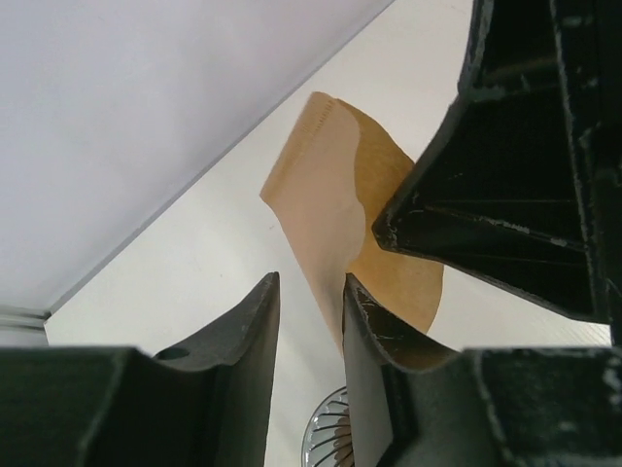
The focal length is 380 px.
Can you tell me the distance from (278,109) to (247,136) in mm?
71

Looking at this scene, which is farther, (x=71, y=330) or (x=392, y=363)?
(x=71, y=330)

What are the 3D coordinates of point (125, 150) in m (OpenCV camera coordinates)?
(-0.283, -0.121, 0.571)

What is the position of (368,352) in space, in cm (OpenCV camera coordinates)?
(1.1, 2.4, 7.4)

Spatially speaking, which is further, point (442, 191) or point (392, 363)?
point (442, 191)

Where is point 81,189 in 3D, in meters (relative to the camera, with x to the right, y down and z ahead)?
(-0.355, -0.062, 0.577)

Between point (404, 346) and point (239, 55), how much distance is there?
1.893 feet

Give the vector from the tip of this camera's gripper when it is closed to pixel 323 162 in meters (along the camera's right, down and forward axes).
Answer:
(0.006, -0.042, -0.013)

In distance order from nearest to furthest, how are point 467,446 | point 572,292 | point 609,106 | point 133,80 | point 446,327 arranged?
point 467,446 < point 609,106 < point 572,292 < point 446,327 < point 133,80

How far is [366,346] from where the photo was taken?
8.0 cm

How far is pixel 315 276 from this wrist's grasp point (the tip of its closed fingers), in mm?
7

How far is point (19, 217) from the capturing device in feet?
1.82

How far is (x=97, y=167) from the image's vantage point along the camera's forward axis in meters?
0.57

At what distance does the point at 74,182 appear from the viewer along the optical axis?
563mm

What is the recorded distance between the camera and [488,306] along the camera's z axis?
414 mm

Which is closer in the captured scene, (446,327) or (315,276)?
(315,276)

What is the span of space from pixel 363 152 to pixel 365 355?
74 millimetres

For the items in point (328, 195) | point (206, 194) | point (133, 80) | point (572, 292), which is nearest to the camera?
point (572, 292)

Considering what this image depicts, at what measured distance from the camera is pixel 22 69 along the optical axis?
0.43m

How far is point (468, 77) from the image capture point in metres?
0.08

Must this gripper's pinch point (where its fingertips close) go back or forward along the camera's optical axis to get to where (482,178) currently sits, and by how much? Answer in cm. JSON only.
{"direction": "back", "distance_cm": 4.9}

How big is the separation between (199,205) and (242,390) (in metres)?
0.60

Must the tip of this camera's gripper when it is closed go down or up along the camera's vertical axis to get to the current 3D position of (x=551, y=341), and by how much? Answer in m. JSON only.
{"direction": "down", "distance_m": 0.097}

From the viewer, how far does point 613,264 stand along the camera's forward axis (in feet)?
0.25

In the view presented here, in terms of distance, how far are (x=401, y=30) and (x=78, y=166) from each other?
539 mm

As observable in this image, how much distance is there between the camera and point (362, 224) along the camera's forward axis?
13.7 centimetres

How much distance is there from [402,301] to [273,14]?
527mm
